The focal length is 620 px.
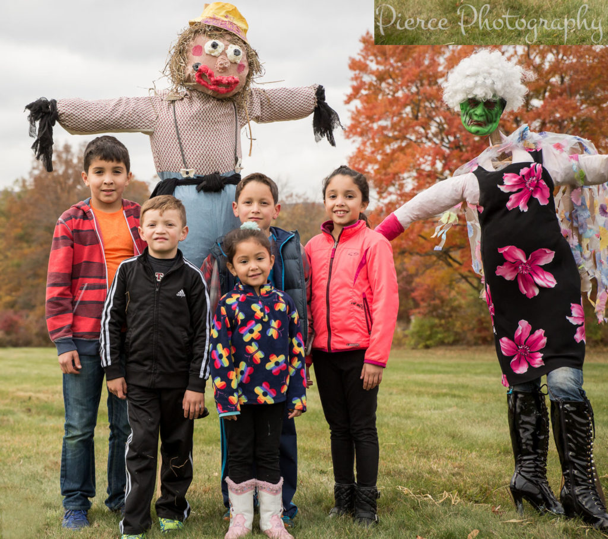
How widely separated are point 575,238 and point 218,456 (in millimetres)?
3046

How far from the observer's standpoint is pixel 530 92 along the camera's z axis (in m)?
11.4

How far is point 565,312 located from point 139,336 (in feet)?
7.10

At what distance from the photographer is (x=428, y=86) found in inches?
481

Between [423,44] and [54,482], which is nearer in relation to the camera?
[54,482]

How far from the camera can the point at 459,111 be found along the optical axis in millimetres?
3582

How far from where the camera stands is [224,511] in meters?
3.50

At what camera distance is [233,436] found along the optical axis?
121 inches

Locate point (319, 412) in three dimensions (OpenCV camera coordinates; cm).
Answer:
(16, 156, 679)

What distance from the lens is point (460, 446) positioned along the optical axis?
500cm

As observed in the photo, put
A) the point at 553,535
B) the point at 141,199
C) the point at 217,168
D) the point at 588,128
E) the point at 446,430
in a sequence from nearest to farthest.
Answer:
the point at 553,535, the point at 217,168, the point at 446,430, the point at 588,128, the point at 141,199

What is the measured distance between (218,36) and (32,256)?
22.5 m

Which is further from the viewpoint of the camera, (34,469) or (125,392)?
(34,469)

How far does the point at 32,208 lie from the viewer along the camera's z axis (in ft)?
83.4

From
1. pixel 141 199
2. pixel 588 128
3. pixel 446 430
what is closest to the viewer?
pixel 446 430

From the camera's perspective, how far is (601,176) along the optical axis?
10.9ft

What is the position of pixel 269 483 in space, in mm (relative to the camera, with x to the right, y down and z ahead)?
(-169, 1060, 3090)

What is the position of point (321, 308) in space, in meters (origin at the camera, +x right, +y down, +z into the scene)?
(0.09, 0.21, 3.37)

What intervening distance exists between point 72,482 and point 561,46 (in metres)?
10.6

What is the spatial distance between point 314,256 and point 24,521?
85.0 inches

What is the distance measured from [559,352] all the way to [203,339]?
181cm

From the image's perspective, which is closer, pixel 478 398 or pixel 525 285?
pixel 525 285

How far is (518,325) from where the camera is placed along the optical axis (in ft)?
10.9
